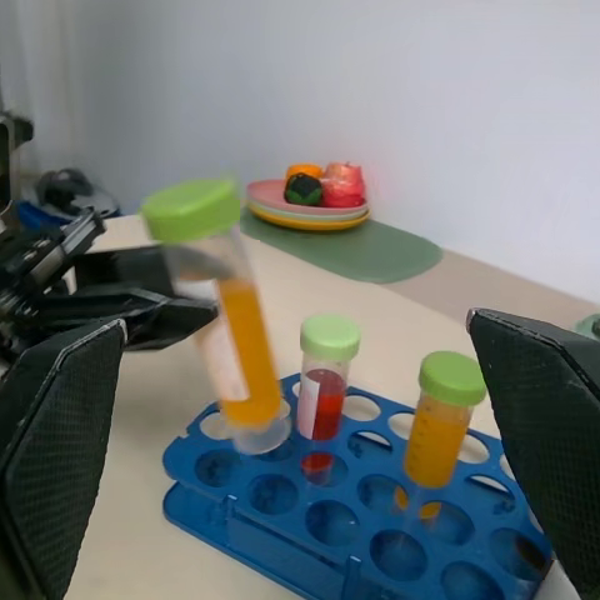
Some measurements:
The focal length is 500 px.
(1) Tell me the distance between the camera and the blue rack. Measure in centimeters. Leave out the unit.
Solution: 25.2
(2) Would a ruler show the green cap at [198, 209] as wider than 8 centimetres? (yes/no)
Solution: No.
